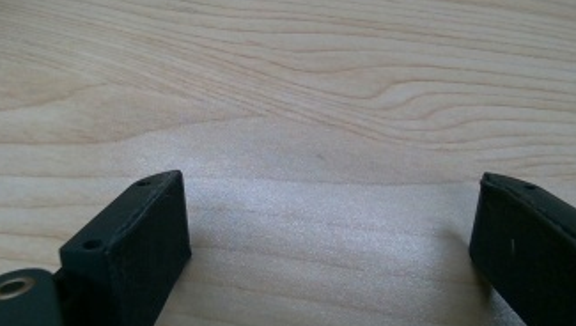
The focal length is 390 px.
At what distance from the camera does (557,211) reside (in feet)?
0.222

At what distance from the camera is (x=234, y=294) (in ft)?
0.315

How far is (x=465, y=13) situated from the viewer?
0.483 ft

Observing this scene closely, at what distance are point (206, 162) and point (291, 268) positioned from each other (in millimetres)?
41

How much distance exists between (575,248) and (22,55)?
0.548 feet

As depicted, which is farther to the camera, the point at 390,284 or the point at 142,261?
the point at 390,284

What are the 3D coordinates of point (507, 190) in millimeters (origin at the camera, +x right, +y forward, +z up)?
(45, 77, -6)

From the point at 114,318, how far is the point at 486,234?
0.250 ft

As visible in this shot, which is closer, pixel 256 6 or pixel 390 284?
pixel 390 284

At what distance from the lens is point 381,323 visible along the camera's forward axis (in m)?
0.092

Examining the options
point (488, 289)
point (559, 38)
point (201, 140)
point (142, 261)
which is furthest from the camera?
point (559, 38)

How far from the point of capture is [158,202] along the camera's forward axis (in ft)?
0.246

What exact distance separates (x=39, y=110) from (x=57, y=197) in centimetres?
3.4

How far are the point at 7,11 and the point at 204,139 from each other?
0.098 m

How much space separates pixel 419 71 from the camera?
0.133 m

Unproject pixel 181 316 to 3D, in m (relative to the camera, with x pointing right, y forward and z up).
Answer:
(-0.026, 0.094, -0.038)

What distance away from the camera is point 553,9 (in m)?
0.148

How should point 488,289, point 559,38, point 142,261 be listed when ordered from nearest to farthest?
point 142,261
point 488,289
point 559,38

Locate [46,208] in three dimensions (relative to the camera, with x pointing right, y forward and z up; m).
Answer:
(-0.067, 0.109, -0.013)

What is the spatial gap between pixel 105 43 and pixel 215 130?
0.185 ft

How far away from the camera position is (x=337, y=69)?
133 millimetres

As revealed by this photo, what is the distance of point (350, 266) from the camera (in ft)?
0.325

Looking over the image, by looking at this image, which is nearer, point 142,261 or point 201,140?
point 142,261
